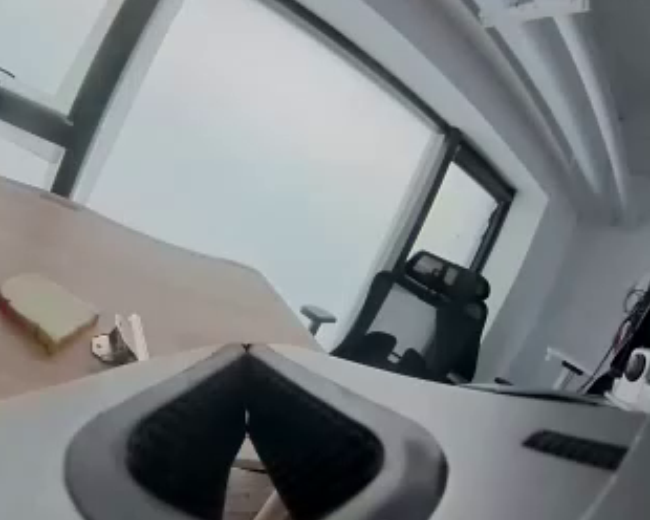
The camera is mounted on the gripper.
farther of point column 330, row 225 and point column 313, row 59 ... point column 330, row 225
depth separation point column 141, row 279 to point column 279, row 19 (meters) ... 0.525
slice position in the image ... column 49, row 311
